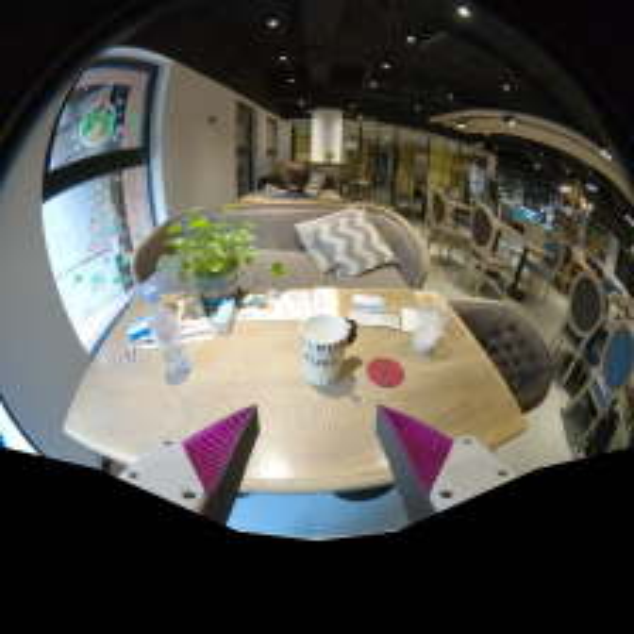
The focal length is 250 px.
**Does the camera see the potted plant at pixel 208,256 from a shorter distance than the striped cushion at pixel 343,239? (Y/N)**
Y

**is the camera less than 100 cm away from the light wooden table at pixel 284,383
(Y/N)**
Y

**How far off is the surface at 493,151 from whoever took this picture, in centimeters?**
406.4 cm

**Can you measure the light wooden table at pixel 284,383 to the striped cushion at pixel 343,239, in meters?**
1.115 m

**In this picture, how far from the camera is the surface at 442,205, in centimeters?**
255.2 cm

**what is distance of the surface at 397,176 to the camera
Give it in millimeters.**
5472 mm

